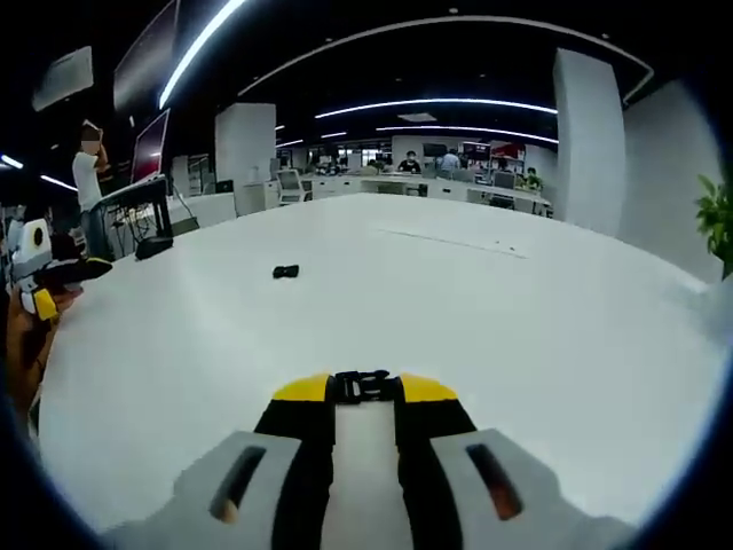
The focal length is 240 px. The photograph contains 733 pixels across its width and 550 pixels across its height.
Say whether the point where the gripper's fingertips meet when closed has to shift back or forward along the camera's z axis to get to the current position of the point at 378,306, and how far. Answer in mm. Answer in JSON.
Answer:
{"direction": "forward", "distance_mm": 79}

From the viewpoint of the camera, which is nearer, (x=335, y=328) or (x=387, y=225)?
(x=335, y=328)

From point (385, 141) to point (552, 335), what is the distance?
576.8 centimetres

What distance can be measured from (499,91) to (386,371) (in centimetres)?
475.8

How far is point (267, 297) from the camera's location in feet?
0.73

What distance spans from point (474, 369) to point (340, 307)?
0.394 ft

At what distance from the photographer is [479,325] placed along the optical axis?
176 millimetres

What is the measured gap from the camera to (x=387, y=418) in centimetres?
10.7

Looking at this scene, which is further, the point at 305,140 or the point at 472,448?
the point at 305,140

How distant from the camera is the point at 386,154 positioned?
16.635 feet

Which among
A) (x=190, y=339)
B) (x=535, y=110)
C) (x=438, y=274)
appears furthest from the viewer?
(x=535, y=110)

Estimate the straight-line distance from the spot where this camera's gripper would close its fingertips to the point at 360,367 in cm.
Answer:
2.1

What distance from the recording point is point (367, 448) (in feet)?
0.30

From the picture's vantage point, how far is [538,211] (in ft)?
9.70

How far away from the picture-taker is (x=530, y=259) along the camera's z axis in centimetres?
31.2

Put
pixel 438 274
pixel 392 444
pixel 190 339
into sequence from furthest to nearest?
1. pixel 438 274
2. pixel 190 339
3. pixel 392 444

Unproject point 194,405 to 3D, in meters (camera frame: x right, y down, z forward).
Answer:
(-0.104, 0.080, 0.103)

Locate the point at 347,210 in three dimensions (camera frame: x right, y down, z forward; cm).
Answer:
(-5.0, -17.6, 64.8)

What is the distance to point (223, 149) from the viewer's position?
374.7 cm

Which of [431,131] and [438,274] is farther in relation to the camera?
[431,131]

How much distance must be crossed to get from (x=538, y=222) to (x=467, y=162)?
504.2 centimetres

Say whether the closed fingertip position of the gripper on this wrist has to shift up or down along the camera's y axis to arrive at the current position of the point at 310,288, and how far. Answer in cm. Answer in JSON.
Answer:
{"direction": "up", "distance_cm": 4.1}

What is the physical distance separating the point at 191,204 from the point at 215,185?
10.757 feet

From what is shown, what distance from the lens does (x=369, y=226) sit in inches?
18.63

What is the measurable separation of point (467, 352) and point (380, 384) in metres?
0.07

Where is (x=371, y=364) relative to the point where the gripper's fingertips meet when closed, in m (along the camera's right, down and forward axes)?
(-0.008, 0.002, 0.017)

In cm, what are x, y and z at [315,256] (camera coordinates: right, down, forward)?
(-6.7, -2.4, 32.0)
